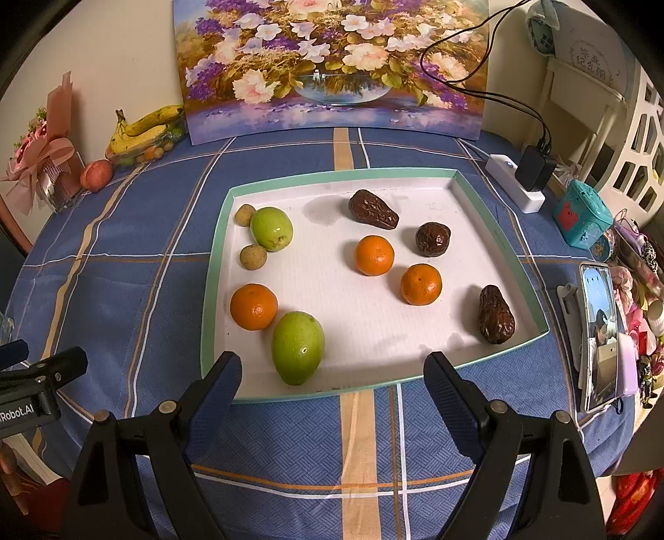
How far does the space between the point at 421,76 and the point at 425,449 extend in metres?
0.515

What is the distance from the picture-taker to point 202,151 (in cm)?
37.5

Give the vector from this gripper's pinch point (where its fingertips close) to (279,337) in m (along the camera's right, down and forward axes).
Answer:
(-0.036, -0.001, 0.037)

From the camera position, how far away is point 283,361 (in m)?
0.162

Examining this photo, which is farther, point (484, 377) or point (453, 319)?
point (453, 319)

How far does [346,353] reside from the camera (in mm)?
190

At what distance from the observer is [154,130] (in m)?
0.351

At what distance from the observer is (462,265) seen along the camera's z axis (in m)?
0.229

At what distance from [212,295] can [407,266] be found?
0.175 m

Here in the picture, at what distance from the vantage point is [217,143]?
391mm

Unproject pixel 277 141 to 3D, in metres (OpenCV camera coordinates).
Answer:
(-0.089, -0.237, 0.368)

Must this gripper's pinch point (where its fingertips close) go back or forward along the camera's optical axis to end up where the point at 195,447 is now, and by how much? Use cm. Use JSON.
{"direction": "back", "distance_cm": 7.1}

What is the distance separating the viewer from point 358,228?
0.255 m

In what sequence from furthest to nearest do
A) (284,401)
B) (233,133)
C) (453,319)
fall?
(233,133) → (453,319) → (284,401)

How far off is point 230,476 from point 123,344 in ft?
0.553

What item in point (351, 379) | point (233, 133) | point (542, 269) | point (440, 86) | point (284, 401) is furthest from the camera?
point (233, 133)

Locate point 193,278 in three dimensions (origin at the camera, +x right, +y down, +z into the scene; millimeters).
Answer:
(-140, -7, 233)

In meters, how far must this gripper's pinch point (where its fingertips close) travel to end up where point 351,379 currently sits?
0.062

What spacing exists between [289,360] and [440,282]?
0.130m

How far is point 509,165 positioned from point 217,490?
0.529m

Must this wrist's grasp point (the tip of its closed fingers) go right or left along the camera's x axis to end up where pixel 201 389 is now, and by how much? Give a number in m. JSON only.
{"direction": "left", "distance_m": 0.046}

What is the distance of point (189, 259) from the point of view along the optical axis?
245mm

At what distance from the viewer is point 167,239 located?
10.34 inches

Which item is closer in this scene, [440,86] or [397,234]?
[397,234]

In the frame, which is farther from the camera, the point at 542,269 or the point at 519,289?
the point at 542,269

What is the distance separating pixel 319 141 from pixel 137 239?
308 mm

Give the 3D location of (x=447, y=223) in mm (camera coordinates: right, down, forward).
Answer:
(131, -69, 259)
